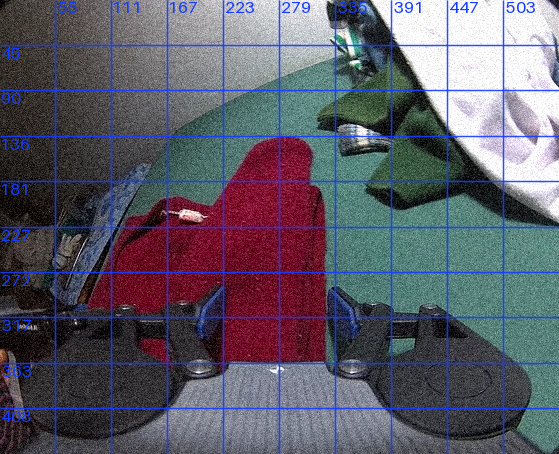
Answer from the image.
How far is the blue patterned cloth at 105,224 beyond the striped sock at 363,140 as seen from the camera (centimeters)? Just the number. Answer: 33.6
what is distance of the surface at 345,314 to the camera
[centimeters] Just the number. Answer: 10.3
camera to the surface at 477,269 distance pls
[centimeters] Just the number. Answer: 13.0
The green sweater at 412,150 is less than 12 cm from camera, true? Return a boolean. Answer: false
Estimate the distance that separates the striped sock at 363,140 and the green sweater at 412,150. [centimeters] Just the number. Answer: 5.3
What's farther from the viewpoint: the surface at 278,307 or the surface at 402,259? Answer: surface at 402,259
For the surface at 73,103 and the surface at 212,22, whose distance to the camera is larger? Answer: surface at 73,103
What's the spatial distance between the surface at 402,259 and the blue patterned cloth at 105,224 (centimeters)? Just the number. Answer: 66.4
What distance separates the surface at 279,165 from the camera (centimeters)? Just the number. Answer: 17.2
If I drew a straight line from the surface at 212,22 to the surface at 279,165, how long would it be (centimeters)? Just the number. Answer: 42.4
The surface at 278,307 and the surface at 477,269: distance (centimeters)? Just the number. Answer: 12.8
